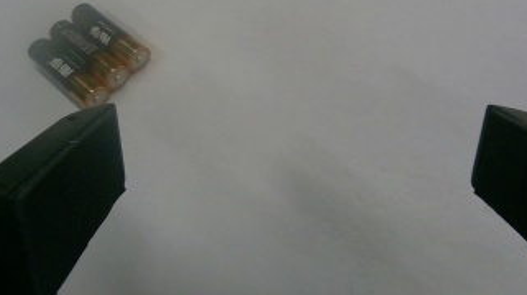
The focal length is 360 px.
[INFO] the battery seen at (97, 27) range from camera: 18.6 cm
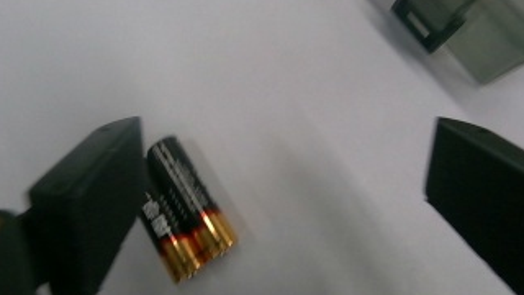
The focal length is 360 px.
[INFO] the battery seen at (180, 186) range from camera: 13.4 cm
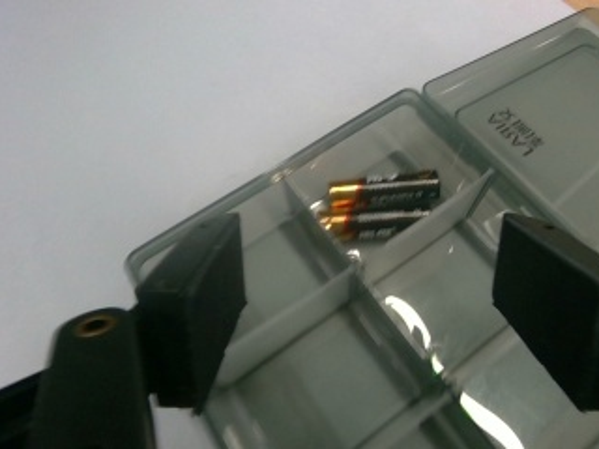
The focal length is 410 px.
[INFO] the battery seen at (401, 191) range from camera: 18.1 cm
